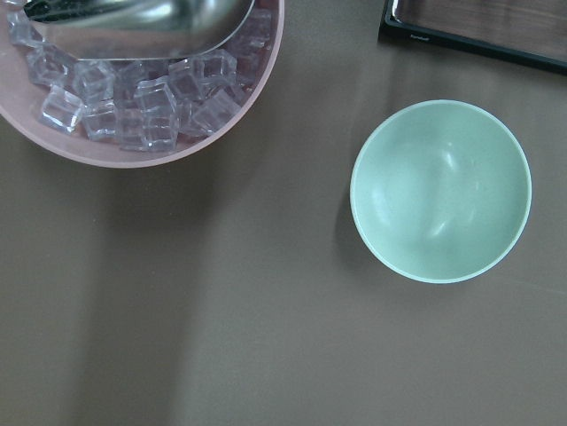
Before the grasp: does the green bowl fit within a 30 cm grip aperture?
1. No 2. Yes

2

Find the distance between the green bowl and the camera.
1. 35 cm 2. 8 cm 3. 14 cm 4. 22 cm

1

